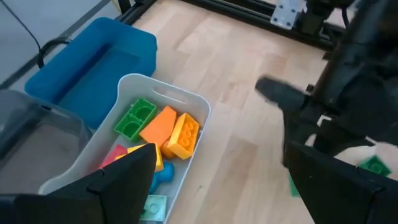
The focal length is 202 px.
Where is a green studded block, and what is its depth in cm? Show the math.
Position in the image: (135, 117)
Edges: (125, 136), (147, 101)
Span in the image = sqrt((147 - 125)^2 + (136 - 101)^2) = 41 px
True span ≈ 6.3 cm
Depth = focal length * true span / span in the image = 202 * 6.3 / 41 = 31.0 cm
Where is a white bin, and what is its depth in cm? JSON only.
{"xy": [186, 100], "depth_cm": 29.1}
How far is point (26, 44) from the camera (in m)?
1.526
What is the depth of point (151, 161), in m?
0.098
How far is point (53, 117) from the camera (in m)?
0.333
